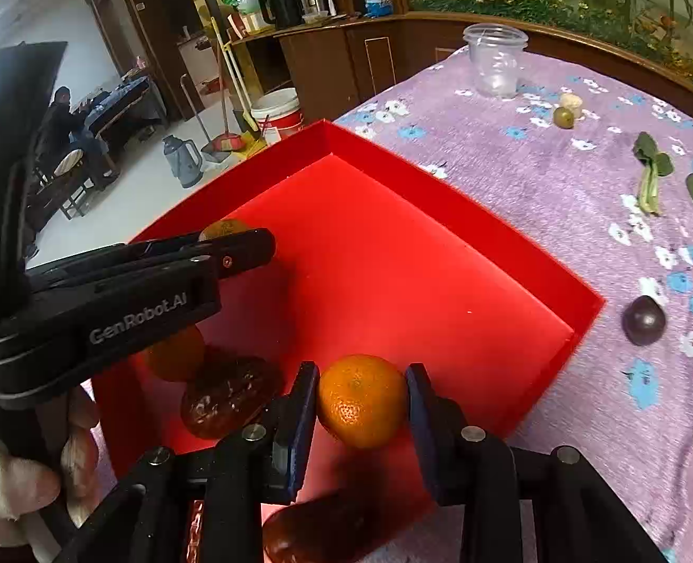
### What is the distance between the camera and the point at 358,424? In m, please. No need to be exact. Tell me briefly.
0.10 m or so.

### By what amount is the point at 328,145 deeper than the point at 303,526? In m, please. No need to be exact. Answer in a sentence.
The point at 328,145 is farther by 0.16 m.

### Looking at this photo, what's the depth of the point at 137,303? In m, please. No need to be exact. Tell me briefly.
Close to 0.07 m.

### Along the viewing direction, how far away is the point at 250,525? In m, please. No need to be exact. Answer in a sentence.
That's 0.05 m.

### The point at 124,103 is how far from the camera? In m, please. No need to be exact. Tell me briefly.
2.37 m.

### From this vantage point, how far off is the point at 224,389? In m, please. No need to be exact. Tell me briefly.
About 0.13 m from the camera.

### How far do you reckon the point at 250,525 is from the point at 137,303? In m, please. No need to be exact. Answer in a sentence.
It comes to 0.06 m.

